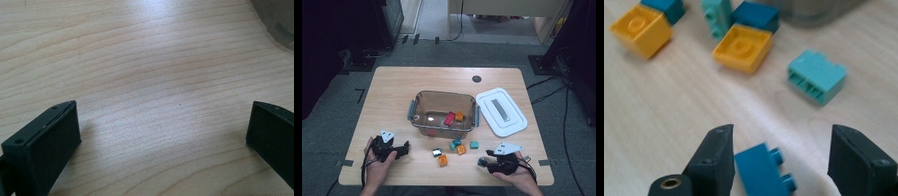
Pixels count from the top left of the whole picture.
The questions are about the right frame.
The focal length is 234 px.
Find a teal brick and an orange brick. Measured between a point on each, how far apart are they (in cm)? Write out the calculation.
Teal brick: pixel (815, 75), depth ≈ 13.9 cm
Orange brick: pixel (744, 48), depth ≈ 16.8 cm
Difference in the image plane ≈ 5.2 cm
Depth difference = 16.8 - 13.9 = 2.9 cm
Straight-line distance = √(difference in the image plane² + depth difference²) = √(5.2² + 2.9²) = 6.0 cm
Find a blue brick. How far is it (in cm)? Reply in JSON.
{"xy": [767, 179], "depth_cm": 11.4}
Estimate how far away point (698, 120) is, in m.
0.153
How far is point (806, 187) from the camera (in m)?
0.125
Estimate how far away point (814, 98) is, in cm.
14.4
